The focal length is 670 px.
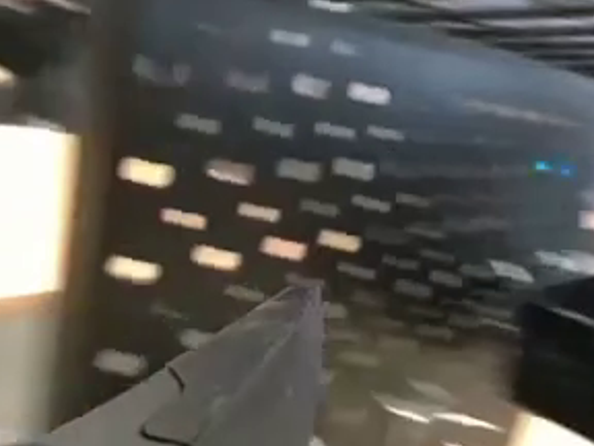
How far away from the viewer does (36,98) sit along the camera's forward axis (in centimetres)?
199.3

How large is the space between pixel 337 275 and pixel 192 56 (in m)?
0.094

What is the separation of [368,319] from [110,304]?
0.106 metres

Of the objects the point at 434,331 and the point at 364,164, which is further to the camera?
the point at 434,331

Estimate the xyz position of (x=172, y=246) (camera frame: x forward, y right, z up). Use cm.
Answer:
(18.6, -3.1, -0.6)

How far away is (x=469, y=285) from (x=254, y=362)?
232mm

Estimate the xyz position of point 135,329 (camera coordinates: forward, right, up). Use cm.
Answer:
(18.6, -4.0, -2.7)

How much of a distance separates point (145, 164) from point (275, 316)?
0.094 meters

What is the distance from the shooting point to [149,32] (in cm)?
16.9

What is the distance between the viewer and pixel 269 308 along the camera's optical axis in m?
0.096

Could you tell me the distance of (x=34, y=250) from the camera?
0.856 meters

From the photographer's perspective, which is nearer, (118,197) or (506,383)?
(118,197)

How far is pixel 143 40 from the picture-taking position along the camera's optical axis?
0.169m

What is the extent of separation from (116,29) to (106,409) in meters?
0.118

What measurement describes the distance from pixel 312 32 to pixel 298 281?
0.079 meters

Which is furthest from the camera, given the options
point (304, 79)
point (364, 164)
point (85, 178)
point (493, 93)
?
point (493, 93)

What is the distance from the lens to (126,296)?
0.595 ft

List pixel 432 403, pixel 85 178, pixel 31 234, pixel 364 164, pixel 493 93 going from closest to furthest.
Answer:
pixel 85 178 → pixel 364 164 → pixel 493 93 → pixel 432 403 → pixel 31 234

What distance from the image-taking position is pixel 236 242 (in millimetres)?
200

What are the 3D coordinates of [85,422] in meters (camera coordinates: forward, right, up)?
(0.068, -0.019, -0.019)

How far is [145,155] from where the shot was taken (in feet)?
0.572

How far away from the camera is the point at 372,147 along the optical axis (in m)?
0.227

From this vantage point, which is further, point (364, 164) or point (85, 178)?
point (364, 164)
